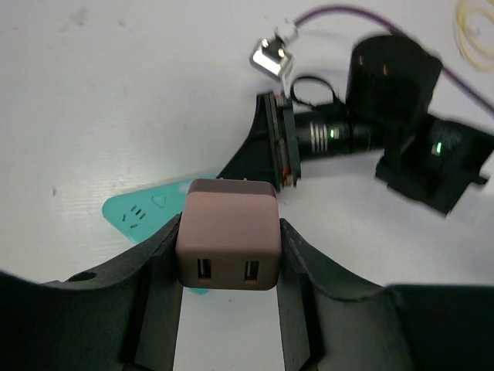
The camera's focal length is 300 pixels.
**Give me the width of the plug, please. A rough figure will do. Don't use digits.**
Four centimetres

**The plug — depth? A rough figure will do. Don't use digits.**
Eleven centimetres

